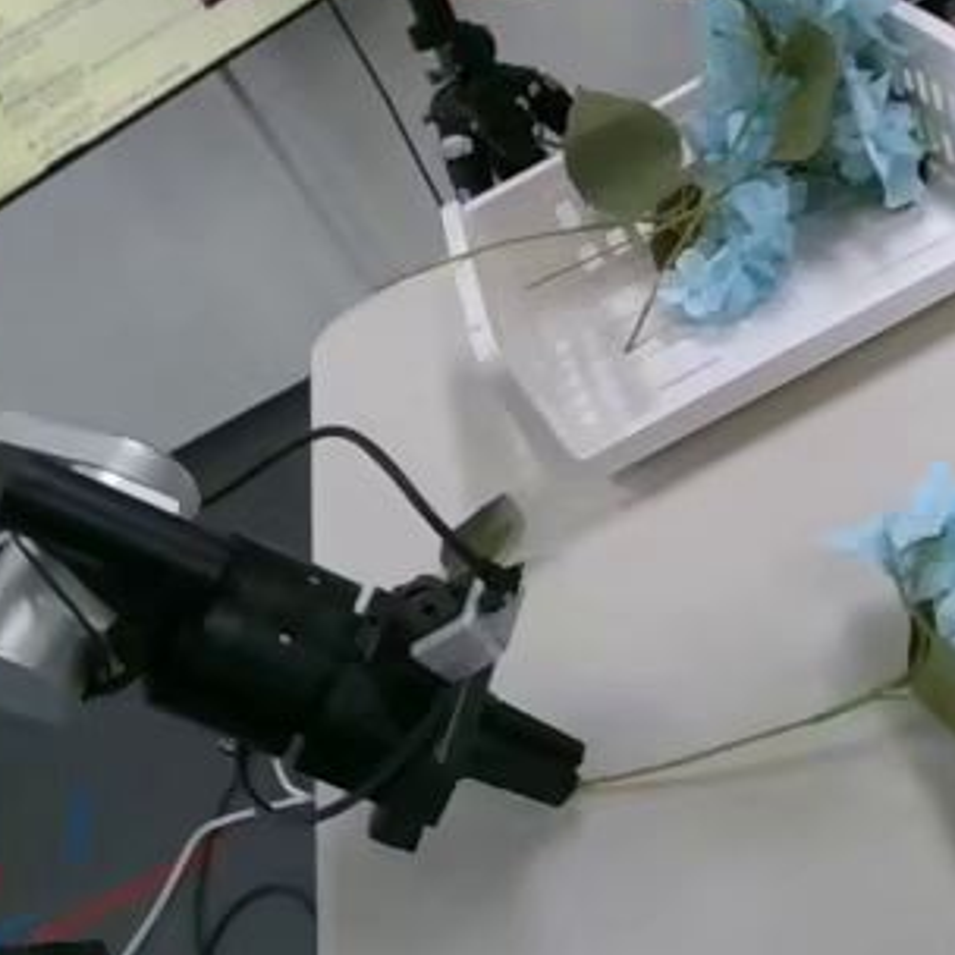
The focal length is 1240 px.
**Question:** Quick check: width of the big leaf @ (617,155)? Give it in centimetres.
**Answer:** Best guess: 9.0 centimetres.

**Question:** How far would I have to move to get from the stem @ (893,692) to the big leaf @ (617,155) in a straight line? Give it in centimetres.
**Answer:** Approximately 49.0 centimetres.

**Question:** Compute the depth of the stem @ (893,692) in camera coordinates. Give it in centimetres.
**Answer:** 57.4 centimetres or so.

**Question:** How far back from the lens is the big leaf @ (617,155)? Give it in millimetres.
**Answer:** Close to 929 millimetres.

